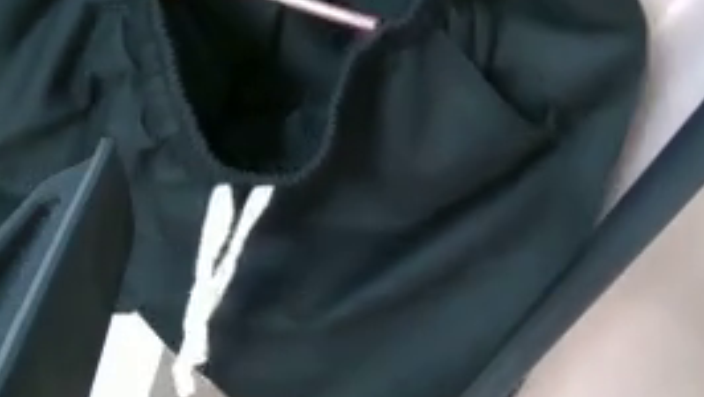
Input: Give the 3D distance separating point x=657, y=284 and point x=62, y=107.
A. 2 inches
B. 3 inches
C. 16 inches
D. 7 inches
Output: C
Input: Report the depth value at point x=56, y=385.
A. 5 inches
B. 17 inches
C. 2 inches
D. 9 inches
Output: A
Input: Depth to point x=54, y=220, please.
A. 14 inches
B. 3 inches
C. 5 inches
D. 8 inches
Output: C
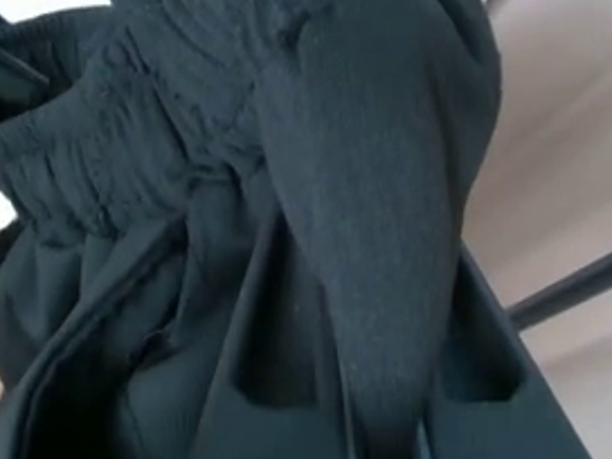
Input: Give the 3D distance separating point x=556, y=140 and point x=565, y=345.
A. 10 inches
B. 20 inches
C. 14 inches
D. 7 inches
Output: A
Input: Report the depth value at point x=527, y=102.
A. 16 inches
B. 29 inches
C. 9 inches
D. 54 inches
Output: B
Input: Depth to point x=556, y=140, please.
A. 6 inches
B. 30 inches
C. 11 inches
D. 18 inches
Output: B
